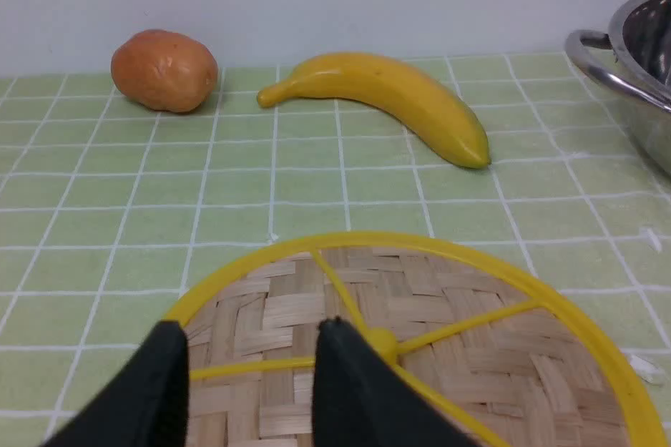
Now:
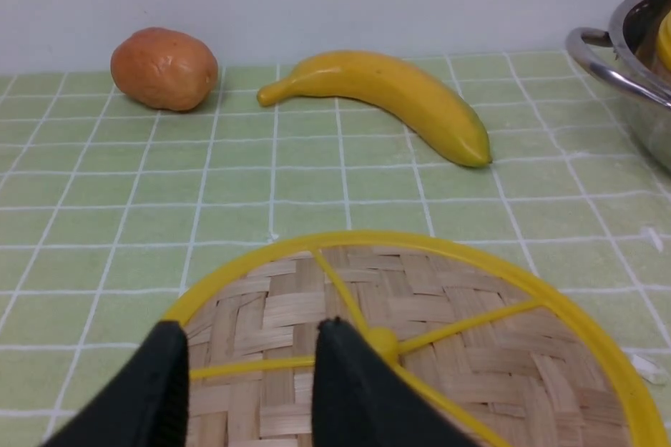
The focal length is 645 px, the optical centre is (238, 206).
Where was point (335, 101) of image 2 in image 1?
[335, 103]
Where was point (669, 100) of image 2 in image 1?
[667, 103]
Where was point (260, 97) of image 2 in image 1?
[259, 99]
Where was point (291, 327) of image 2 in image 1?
[291, 328]
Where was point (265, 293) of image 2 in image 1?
[265, 294]
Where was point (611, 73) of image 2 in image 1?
[610, 76]
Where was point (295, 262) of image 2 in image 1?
[295, 262]
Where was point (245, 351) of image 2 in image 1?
[244, 352]
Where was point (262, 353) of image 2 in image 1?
[262, 354]
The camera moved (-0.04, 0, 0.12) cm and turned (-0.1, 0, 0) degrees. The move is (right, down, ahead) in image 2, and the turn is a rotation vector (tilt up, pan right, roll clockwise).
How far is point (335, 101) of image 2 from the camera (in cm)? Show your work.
In image 1: (335, 103)
Lens distortion: small
Corrected for the turn = (335, 103) rotated by (0.1, 0, 0) degrees = (335, 102)
Shift in y = 102 - 101 = 1 px, too small to triangulate
Depth by eye ≈ 51.5 cm
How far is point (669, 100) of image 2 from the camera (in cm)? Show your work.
In image 1: (667, 103)
Lens distortion: small
Corrected for the turn = (667, 103) rotated by (0.1, 0, 0) degrees = (667, 102)
Shift in x = 667 - 669 = -2 px, too small to triangulate
Depth by eye ≈ 32.7 cm
